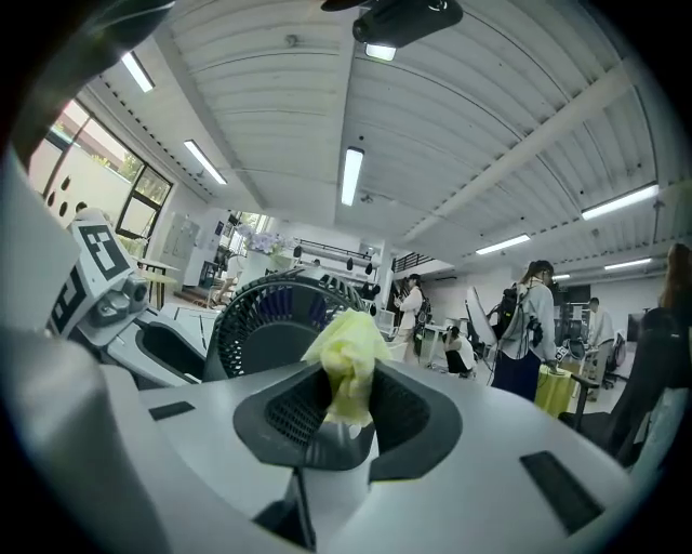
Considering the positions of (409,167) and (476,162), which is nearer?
(476,162)

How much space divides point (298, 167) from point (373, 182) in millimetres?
1272

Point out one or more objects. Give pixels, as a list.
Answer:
- round dark grey fan [260,325]
- soft yellow cloth [346,352]

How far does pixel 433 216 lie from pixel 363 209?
1.436 meters

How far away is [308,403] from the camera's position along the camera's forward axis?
7.7cm

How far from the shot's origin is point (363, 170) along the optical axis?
2.240 metres

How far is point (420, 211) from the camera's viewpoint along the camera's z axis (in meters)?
2.911

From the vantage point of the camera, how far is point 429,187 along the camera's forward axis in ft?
7.344

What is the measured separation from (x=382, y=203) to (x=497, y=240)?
2.770 meters

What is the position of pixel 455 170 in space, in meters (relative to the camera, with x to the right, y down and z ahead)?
(1.446, -1.487, 1.748)

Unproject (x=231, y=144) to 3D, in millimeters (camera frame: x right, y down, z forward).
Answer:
(-1914, -2194, 1846)

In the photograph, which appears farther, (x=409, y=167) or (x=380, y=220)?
(x=380, y=220)

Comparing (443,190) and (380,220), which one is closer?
(443,190)

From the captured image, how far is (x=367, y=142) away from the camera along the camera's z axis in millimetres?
1718

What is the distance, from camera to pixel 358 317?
4.22 inches

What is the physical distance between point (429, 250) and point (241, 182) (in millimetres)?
4794

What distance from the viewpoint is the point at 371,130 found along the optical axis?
5.022ft

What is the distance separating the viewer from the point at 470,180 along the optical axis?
5.877 ft
